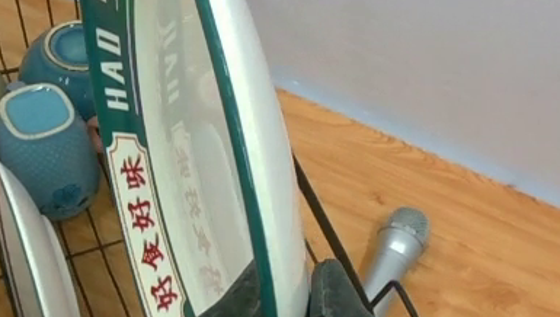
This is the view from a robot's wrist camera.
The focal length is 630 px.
Give me the direct distance from the blue mug at (45, 141) to point (349, 249).
0.299 m

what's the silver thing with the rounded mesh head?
It's a microphone.

Give me the range from the camera to the blue mug at (45, 141).
0.481 m

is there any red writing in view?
Yes, red Chinese characters.

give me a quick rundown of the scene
A white plate with a green rim and red Chinese characters stands upright in a black wire rack, with the gripper's dark fingertips at its lower edge. Blue cups and another pale dish sit to the left. A silver microphone lies on the wood-look surface to the right, with a plain pale wall behind.

